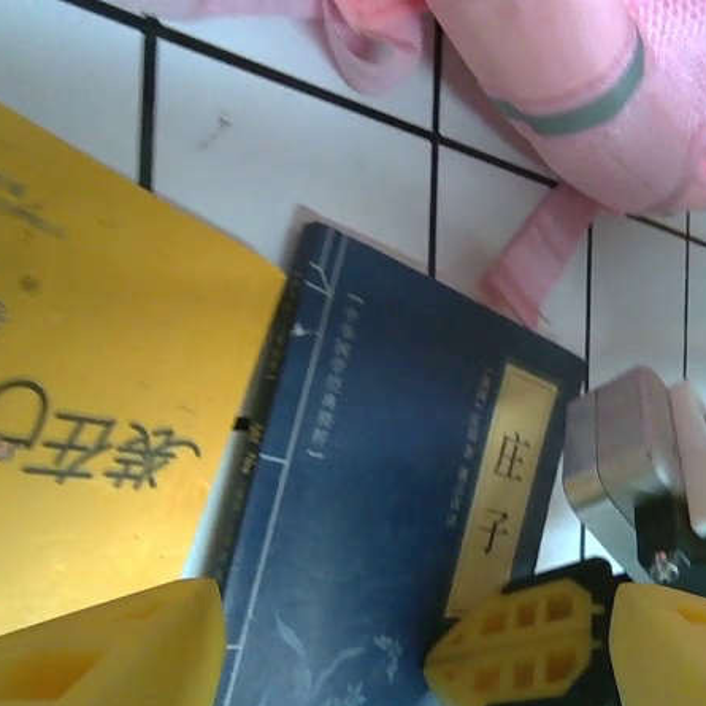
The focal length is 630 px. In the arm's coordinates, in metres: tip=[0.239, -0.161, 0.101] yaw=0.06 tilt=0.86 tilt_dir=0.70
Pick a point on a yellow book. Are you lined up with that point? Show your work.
Yellow book: pixel (46, 395)
Going straight down, the gripper lands at: (187, 526)
Error right in the image ≈ -0.032 m
Error up in the image ≈ 0.032 m
Image right, in the arm's axes = (cos(yaw), sin(yaw)) = (cos(0.06), sin(0.06)) = (0.998, 0.060)
Image up, in the arm's axes = (-sin(yaw), cos(yaw)) = (-0.060, 0.998)
Move = error right · image right + error up · image up = -0.032 · (0.998, 0.060) + 0.032 · (-0.060, 0.998) = (-0.034, 0.030) m
Target = tip + move = (0.239, -0.161) + (-0.034, 0.030) = (0.205, -0.131) m
Length of the move = √((-0.034)² + 0.030²) = 0.045 m
Lined up (within 0.02 m)? 0.045 ≥ 0.02, so no
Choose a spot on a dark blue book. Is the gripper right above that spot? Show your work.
Dark blue book: pixel (378, 476)
Going straight down, the gripper lands at: (187, 526)
Error right in the image ≈ 0.061 m
Error up in the image ≈ 0.006 m
Image right, in the arm's axes = (cos(yaw), sin(yaw)) = (cos(0.06), sin(0.06)) = (0.998, 0.060)
Image up, in the arm's axes = (-sin(yaw), cos(yaw)) = (-0.060, 0.998)
Move = error right · image right + error up · image up = 0.061 · (0.998, 0.060) + 0.006 · (-0.060, 0.998) = (0.061, 0.010) m
Target = tip + move = (0.239, -0.161) + (0.061, 0.010) = (0.300, -0.151) m
Length of the move = √(0.061² + 0.010²) = 0.062 m
Lined up (within 0.02 m)? 0.062 ≥ 0.02, so no
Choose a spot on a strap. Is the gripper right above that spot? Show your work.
Strap: pixel (541, 257)
Going straight down, the gripper lands at: (187, 526)
Error right in the image ≈ 0.154 m
Error up in the image ≈ 0.089 m
Image right, in the arm's axes = (cos(yaw), sin(yaw)) = (cos(0.06), sin(0.06)) = (0.998, 0.060)
Image up, in the arm's axes = (-sin(yaw), cos(yaw)) = (-0.060, 0.998)
Move = error right · image right + error up · image up = 0.154 · (0.998, 0.060) + 0.089 · (-0.060, 0.998) = (0.148, 0.098) m
Target = tip + move = (0.239, -0.161) + (0.148, 0.098) = (0.387, -0.063) m
Length of the move = √(0.148² + 0.098²) = 0.178 m
Lined up (within 0.02 m)? 0.178 ≥ 0.02, so no
